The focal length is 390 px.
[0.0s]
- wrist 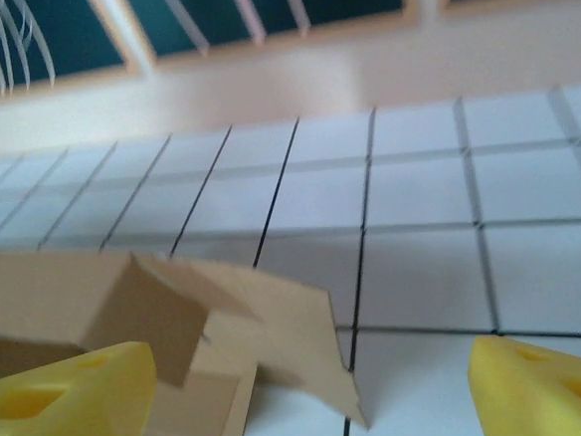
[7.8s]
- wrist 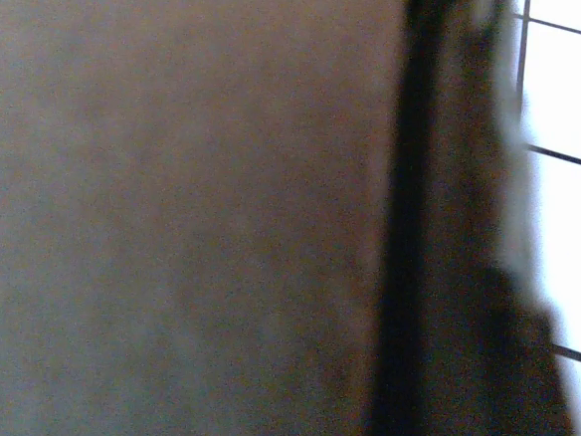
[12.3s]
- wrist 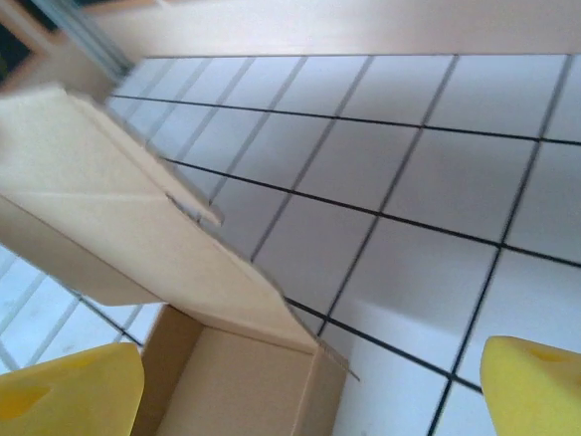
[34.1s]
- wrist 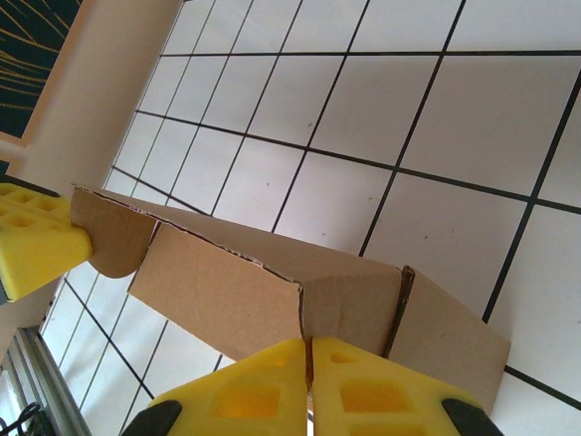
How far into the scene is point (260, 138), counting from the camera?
0.425 metres
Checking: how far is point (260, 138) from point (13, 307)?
0.593 metres
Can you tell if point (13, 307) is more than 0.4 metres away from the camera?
yes
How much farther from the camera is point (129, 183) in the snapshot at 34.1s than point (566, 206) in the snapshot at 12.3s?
0.321 metres
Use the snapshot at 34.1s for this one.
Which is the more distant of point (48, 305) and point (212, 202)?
point (48, 305)
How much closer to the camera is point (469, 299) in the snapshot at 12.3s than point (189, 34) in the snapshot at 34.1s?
0.333 metres
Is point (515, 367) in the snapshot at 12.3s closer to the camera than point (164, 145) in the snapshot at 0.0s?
yes
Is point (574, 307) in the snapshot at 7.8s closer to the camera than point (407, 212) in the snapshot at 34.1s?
yes
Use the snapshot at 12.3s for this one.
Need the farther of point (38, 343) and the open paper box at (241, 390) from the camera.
point (38, 343)
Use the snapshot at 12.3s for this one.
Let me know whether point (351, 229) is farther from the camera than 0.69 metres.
no
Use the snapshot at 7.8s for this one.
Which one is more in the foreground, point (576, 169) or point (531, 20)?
point (576, 169)
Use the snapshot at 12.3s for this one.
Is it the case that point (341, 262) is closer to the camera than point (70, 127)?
no
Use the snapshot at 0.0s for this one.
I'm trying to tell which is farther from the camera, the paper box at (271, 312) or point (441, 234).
point (441, 234)
